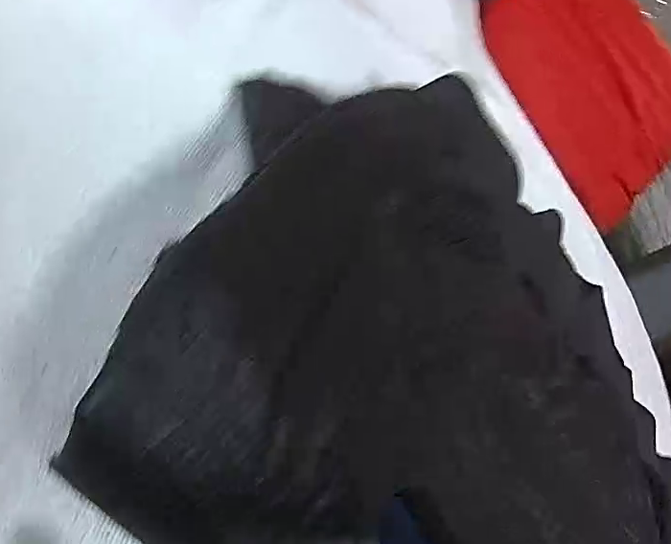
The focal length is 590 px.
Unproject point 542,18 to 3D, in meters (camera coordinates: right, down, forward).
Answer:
(0.310, -0.356, 0.748)

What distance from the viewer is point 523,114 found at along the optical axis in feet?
2.46

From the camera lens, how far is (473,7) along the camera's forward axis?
63.4 cm

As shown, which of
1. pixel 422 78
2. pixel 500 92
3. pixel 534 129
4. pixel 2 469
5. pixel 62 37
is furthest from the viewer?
pixel 534 129

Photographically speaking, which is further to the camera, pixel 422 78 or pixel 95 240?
pixel 422 78

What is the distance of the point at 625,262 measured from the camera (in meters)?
1.11

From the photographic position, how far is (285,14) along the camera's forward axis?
352 millimetres

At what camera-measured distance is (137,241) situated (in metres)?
0.19

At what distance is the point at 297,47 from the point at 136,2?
11.9 cm

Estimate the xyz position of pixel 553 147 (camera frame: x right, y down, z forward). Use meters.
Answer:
(0.312, -0.176, 0.776)

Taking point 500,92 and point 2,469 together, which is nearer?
point 2,469

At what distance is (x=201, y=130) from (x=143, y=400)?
14.4 cm

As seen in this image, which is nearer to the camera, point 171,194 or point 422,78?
point 171,194

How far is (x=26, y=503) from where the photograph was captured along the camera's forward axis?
129mm

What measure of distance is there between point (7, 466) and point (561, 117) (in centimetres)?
80.8

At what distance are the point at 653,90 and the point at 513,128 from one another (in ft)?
1.33

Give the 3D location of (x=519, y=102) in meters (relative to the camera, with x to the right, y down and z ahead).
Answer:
(0.255, -0.226, 0.745)

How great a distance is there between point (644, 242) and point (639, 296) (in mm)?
147

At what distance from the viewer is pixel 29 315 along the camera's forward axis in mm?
151

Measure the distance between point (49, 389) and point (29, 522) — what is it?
0.127 ft

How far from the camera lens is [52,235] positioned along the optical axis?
0.17 metres

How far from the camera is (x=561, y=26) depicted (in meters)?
0.76

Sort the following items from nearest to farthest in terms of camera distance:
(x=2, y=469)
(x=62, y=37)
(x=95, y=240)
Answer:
(x=2, y=469), (x=95, y=240), (x=62, y=37)
